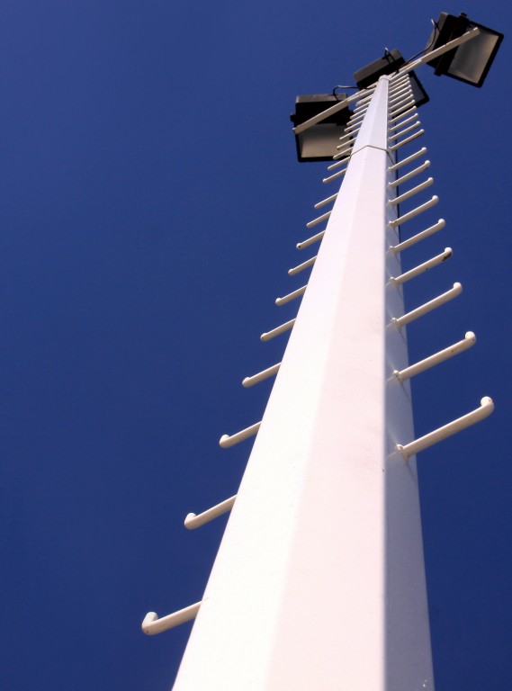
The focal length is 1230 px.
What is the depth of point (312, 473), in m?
1.681
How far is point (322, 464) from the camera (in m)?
1.699
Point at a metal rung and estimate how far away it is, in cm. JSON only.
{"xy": [448, 429], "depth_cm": 191.2}
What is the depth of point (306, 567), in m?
1.527
